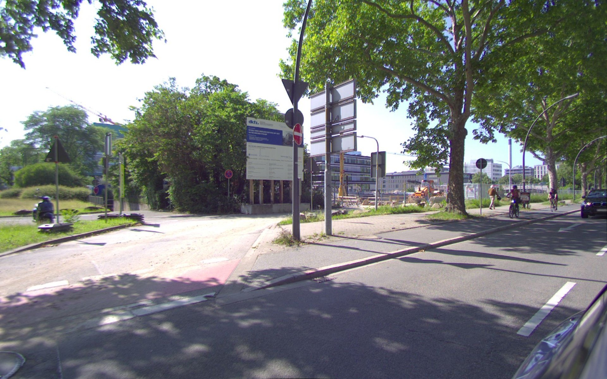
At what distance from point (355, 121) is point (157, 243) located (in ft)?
21.0

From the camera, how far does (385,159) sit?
59.9 feet

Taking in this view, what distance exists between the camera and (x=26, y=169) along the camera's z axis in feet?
157

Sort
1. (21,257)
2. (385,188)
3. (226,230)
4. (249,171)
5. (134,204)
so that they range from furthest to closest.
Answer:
(134,204) → (249,171) → (385,188) → (226,230) → (21,257)

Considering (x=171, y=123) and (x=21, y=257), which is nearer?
(x=21, y=257)

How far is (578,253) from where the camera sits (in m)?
7.58

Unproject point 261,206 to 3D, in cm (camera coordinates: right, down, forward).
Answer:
(-266, 140, 2187)

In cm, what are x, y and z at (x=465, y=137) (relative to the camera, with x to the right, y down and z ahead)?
(865, -243, 1639)

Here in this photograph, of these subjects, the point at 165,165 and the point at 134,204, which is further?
the point at 134,204

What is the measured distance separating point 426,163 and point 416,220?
13.8 feet

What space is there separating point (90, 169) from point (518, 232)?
297ft

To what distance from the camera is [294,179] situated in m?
24.4

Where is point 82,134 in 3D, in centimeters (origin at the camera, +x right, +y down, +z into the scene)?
(-5252, -1200, 7611)

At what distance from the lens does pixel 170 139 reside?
2247 centimetres

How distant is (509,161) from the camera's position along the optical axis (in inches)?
1444

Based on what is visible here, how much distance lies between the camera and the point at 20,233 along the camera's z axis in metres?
9.21

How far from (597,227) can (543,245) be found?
701cm

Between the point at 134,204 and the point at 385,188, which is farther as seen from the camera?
the point at 134,204

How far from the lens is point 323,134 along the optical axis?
10.4 metres

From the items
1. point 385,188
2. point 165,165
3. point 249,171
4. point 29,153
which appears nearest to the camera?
point 385,188

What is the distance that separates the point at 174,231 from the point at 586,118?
41357mm

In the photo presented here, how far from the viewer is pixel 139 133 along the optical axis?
23783 millimetres

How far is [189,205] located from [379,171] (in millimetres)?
14169
